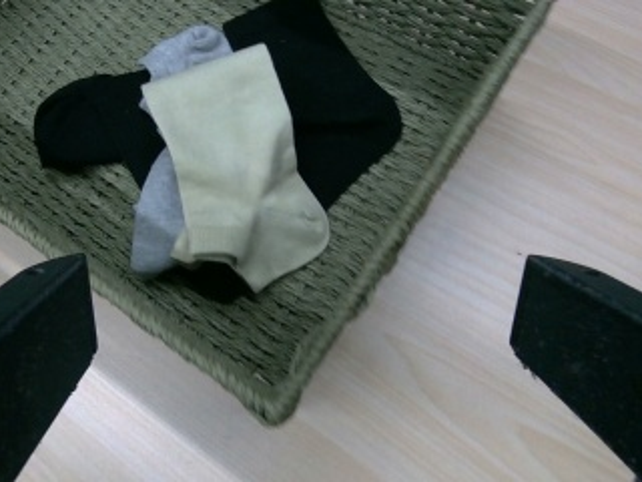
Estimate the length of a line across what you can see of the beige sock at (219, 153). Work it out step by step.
Physical span ≈ 13.6 cm
Edge pixels: (190, 68), (266, 284)
Apparent span = √((266 - 190)² + (284 - 68)²) = 229 px
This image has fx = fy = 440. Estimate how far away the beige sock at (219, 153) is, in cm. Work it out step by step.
Depth = focal length × physical span / apparent span = 440 × 13.6 / 229 = 26.1 cm
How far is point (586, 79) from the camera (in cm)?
29.5
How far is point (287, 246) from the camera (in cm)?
26.6
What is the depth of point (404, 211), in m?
0.16
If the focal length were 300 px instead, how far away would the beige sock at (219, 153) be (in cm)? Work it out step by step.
Depth = focal length × physical span / apparent span = 300 × 13.6 / 229 = 17.8 cm
